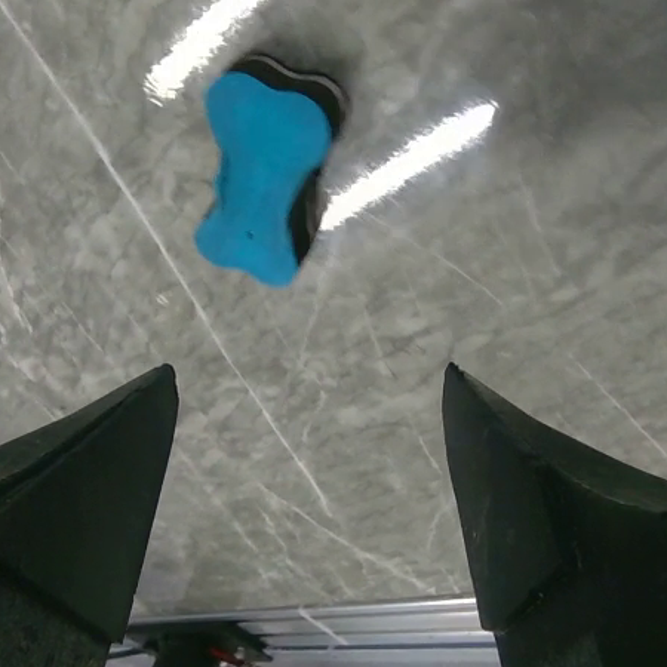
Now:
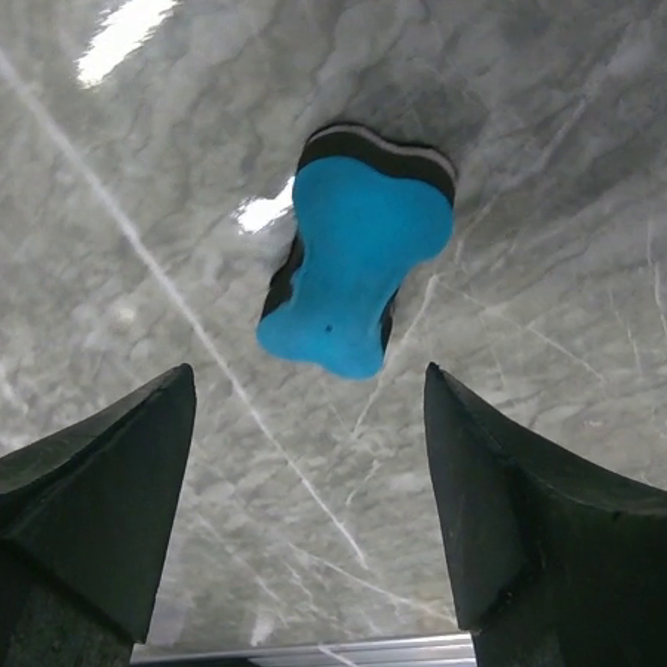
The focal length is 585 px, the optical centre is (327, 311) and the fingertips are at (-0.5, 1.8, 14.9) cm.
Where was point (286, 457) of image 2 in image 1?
[246, 385]
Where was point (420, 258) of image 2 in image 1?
[309, 162]
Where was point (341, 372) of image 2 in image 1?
[266, 279]
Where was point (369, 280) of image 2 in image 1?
[273, 186]
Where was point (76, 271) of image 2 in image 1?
[64, 192]
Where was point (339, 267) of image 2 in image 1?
[249, 174]
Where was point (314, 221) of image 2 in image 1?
[225, 132]
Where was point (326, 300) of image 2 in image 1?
[243, 205]
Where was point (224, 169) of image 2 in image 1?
[170, 97]
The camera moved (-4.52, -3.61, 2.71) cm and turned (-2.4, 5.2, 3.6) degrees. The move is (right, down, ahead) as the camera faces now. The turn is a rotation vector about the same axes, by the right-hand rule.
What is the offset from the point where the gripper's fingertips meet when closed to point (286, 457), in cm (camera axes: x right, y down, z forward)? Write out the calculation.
Same point in image 1: (246, 385)
Lens distortion: small
Without the rotation = (246, 385) rotated by (2.4, -5.2, -3.6) degrees = (196, 368)
Parallax in x = 196 - 286 = -90 px
Pixels from centre = 196 - 327 = -131 px
Depth = (focal length * move right - pixels from centre * move ahead) / parallax = (585 * (-4.52) - (-131) * 2.71) / (-90) = (-2644.2 - (-355.01)) / (-90) = -2289.19 / (-90) = 25.4 cm
Right of the camera = (x - centre x) * depth / focal length = (286 - 327) * 25.4 / 585 = -1.8 cm
Down from the camera = (y - centre y) * depth / focal length = (457 - 311) * 25.4 / 585 = 6.3 cm
From the fingertips = (right, down, depth) - fingertips = (-1.8, 6.3, 25.4) - (-0.5, 1.8, 14.9) = (-1.3, 4.5, 10.5) cm
Is that point where the fingertips would close? no
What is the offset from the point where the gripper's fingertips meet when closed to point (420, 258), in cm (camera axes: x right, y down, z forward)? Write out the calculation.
Same point in image 1: (309, 162)
Lens distortion: small
Without the rotation = (309, 162) rotated by (2.4, -5.2, -3.6) degrees = (245, 137)
Parallax in x = 245 - 420 = -175 px
Pixels from centre = 245 - 327 = -82 px
Depth = (focal length * move right - pixels from centre * move ahead) / parallax = (585 * (-4.52) - (-82) * 2.71) / (-175) = (-2644.2 - (-222.22)) / (-175) = -2421.98 / (-175) = 13.8 cm
Right of the camera = (x - centre x) * depth / focal length = (420 - 327) * 13.8 / 585 = 2.2 cm
Down from the camera = (y - centre y) * depth / focal length = (258 - 311) * 13.8 / 585 = -1.3 cm
From the fingertips = (right, down, depth) - fingertips = (2.2, -1.3, 13.8) - (-0.5, 1.8, 14.9) = (2.7, -3.1, -1.1) cm
Is that point where the fingertips would close? no
